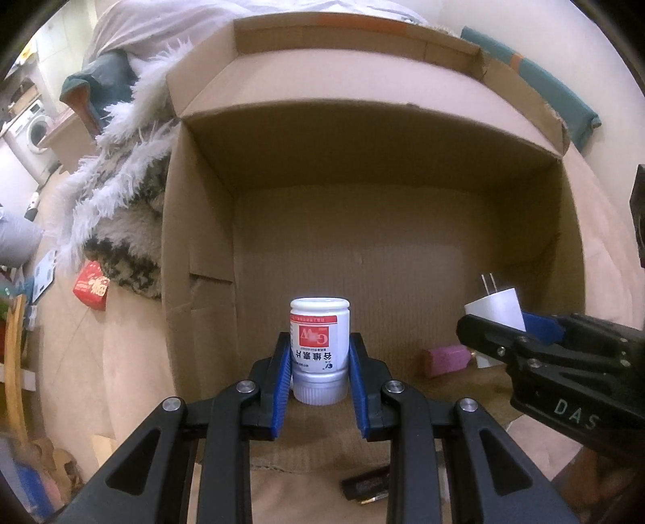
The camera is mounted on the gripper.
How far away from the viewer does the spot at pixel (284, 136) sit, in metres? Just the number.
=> 0.129
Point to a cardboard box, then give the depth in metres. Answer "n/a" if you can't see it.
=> (395, 133), 0.129 metres
